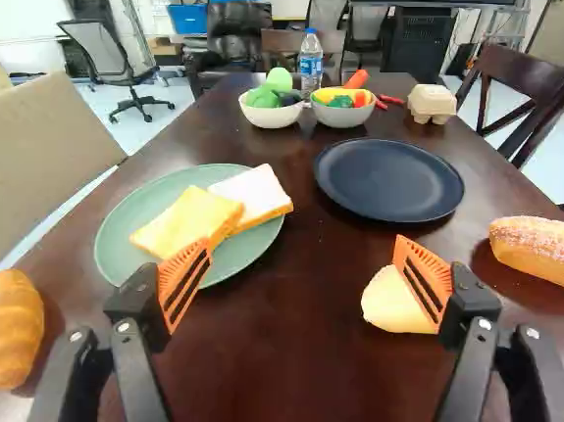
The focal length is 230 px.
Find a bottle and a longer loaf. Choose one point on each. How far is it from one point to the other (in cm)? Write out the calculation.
Bottle: at (312, 62), depth ≈ 62.8 cm
Longer loaf: at (548, 255), depth ≈ 25.0 cm
Difference across the image ≈ 49.5 cm
Depth difference = 62.8 − 25.0 = 37.8 cm
Distance = √(difference across the image² + depth difference²) = √(49.5² + 37.8²) = 62.3 cm
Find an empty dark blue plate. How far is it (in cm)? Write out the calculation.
Position in the image: (388, 180)
Opposite edges: (315, 162), (461, 200)
Size in the image = √((461 − 315)² + (200 − 162)²) = 151 px
True size ≈ 25.0 cm
Distance = focal length × true size ÷ size in the image = 230 × 25.0 ÷ 151 = 38.1 cm
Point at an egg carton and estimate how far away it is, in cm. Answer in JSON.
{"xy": [431, 103], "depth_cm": 57.8}
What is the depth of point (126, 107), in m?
2.637
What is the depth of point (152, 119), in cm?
254.7
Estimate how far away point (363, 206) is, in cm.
36.4
